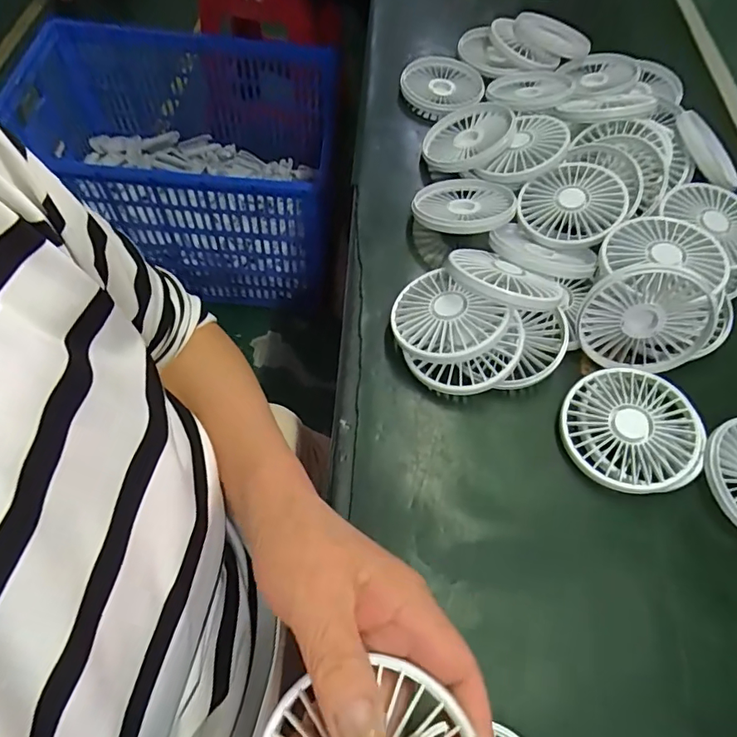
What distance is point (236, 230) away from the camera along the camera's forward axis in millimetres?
1007

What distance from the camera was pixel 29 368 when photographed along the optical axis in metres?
0.19

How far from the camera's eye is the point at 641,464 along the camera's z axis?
1.120 feet

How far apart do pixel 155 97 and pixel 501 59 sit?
35.12 inches

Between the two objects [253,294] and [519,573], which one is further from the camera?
[253,294]

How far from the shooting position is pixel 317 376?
1.25 metres

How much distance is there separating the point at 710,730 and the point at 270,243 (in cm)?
96.5

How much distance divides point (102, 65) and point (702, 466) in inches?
51.67

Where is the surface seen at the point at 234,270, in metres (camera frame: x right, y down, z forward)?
(-0.299, -0.219, 1.127)

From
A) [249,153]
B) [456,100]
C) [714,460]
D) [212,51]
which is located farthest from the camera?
[249,153]

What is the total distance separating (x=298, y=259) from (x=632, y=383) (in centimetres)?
82.4

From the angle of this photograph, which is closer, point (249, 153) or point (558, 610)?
point (558, 610)

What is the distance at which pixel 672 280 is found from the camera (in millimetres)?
349

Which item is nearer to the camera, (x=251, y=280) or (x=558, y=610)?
(x=558, y=610)

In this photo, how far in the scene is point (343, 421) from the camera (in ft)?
1.18

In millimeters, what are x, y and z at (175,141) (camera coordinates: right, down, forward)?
(-458, -538, 1200)

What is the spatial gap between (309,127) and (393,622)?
1.24m

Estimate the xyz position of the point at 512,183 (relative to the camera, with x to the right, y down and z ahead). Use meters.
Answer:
(0.131, -0.169, 0.461)

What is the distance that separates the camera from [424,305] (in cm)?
37.9

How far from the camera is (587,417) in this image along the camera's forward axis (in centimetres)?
35.7

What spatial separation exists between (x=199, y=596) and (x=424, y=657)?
0.376ft

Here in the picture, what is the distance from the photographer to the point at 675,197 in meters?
0.45

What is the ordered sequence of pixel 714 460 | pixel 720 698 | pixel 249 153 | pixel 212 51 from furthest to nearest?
pixel 249 153, pixel 212 51, pixel 714 460, pixel 720 698
